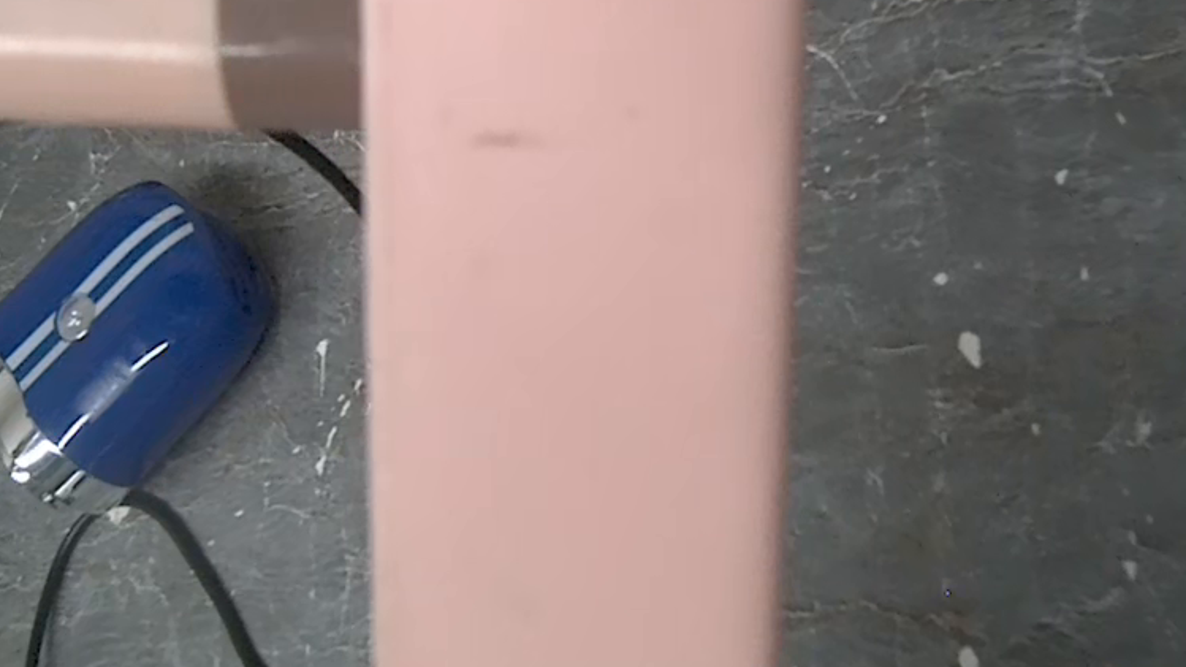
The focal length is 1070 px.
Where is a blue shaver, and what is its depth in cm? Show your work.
Position in the image: (127, 328)
Edges: (33, 267), (191, 425)
Apparent span = √((191 - 33)² + (425 - 267)²) = 223 px
True span ≈ 5.1 cm
Distance = focal length × true span / apparent span = 1070 × 5.1 / 223 = 24.5 cm
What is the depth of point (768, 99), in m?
0.059
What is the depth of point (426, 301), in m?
0.061
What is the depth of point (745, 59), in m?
0.059
